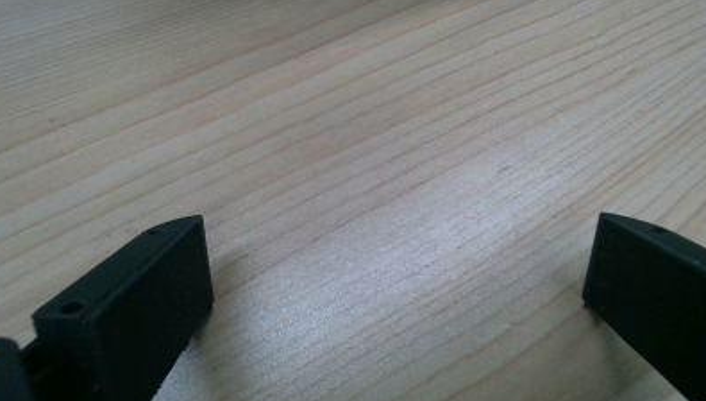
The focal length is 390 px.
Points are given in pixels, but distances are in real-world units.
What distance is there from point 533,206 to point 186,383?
0.09 m

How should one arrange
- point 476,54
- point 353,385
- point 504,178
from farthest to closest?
point 476,54 > point 504,178 > point 353,385

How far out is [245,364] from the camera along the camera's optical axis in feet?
0.26

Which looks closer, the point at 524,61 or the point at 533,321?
the point at 533,321

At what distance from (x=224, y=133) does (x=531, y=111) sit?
3.42 inches

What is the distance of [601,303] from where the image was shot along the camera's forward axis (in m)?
0.07

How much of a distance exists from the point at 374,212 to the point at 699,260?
0.06 m

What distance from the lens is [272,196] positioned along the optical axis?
9.9 centimetres

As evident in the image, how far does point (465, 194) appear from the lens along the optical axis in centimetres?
9.8

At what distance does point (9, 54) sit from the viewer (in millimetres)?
128

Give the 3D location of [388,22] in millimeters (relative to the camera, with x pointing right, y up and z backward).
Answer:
(12, 59, -129)

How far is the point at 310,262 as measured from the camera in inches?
3.56

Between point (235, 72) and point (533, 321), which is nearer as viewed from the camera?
point (533, 321)

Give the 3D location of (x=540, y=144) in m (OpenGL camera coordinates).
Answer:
(0.051, 0.015, -0.105)

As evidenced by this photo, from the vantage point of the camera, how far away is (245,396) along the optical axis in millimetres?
76

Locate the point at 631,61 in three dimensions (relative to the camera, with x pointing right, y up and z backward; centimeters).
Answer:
(8.6, 4.3, -11.8)

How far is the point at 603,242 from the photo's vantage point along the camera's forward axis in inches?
2.90

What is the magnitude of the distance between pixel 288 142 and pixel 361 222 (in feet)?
0.10

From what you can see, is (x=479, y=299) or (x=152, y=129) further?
(x=152, y=129)

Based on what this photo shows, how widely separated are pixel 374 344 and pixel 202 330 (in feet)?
0.12

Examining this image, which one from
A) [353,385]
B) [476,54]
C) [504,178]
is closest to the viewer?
[353,385]

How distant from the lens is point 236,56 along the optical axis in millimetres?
123
